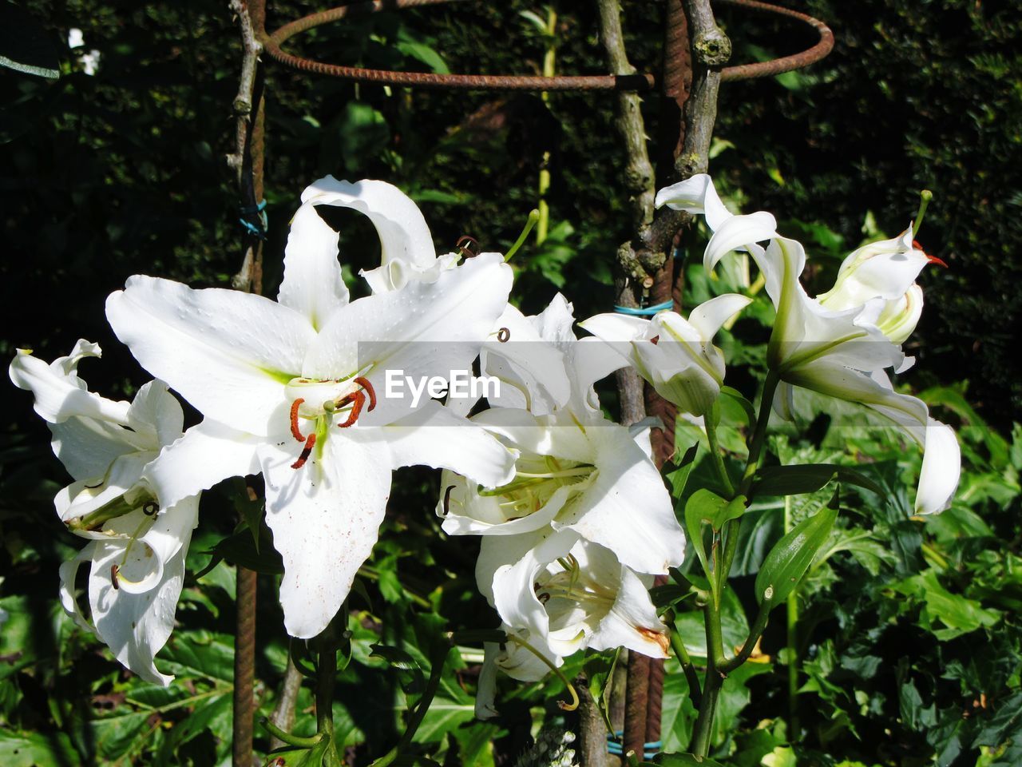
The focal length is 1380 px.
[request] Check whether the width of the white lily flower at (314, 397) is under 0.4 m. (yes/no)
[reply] Yes
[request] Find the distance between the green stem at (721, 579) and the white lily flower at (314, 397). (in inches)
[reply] Around 9.5 in
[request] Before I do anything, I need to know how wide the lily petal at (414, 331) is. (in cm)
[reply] Around 4.8 cm
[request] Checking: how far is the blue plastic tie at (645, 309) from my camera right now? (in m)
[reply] Around 0.887 m
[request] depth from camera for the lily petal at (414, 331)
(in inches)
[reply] Around 26.8 in
